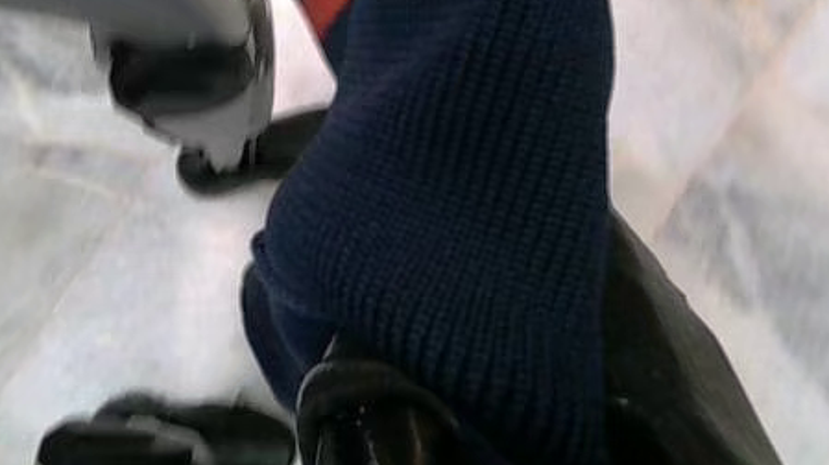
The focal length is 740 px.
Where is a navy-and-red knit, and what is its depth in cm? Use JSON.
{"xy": [436, 227], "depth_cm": 6.4}
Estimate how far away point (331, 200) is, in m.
0.070
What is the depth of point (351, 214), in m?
0.068
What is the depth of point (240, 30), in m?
0.410
